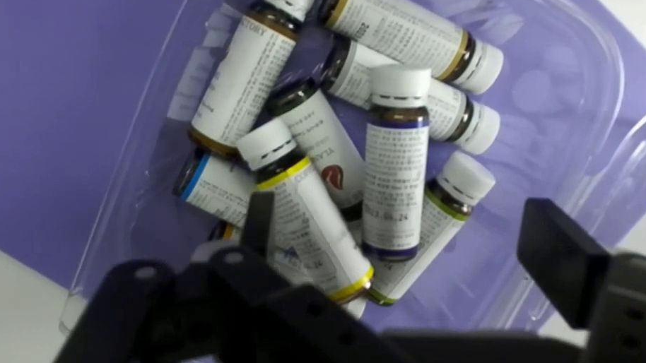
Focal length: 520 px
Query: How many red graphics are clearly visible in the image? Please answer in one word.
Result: One
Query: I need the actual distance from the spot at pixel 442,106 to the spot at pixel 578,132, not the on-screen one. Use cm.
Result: 8.4 centimeters
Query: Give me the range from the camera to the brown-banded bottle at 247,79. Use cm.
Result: 20.2 centimeters
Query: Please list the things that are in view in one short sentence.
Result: Several small brown bottles with white caps and printed labels lie in a clear plastic container on a purple surface, with black gripper parts in the foreground.
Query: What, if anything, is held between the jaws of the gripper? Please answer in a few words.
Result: Nothing is held.
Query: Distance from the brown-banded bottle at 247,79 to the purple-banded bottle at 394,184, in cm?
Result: 7.1 centimeters
